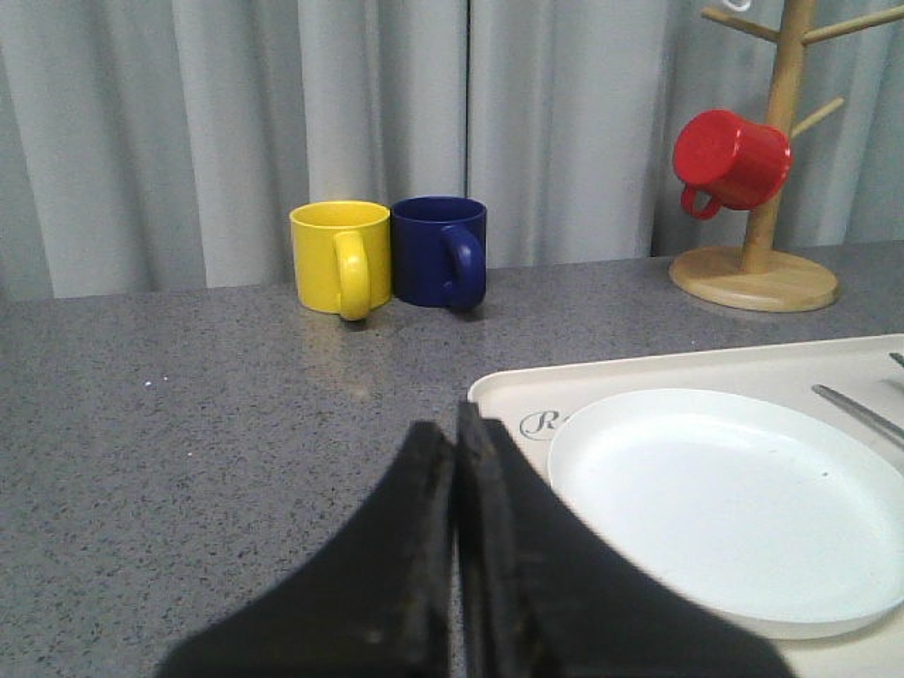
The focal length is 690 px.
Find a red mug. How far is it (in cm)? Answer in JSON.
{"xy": [732, 158], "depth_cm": 55.3}
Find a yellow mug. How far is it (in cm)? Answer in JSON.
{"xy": [341, 236], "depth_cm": 57.9}
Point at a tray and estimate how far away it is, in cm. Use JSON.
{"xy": [531, 401], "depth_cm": 47.5}
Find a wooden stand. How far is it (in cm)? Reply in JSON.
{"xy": [752, 276], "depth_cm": 66.1}
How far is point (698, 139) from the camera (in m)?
0.581
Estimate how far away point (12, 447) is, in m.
0.433
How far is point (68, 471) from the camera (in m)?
0.410
